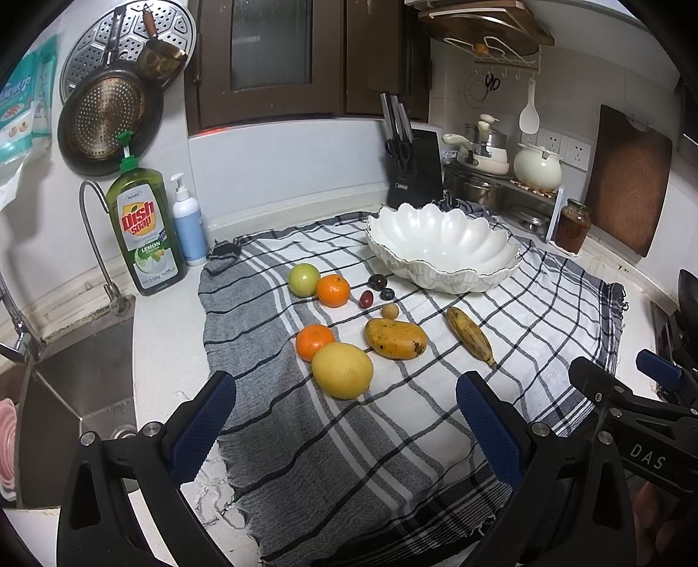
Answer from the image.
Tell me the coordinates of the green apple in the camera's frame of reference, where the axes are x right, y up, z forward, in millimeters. [-58, 24, 377]
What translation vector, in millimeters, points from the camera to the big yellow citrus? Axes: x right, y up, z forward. [-3, -67, 241]
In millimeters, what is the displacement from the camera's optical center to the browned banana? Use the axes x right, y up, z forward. [155, -48, 306]
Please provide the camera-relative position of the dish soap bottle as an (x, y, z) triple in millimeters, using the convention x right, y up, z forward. [-333, 108, 344]
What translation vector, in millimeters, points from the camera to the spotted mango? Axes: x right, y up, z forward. [56, -46, 291]
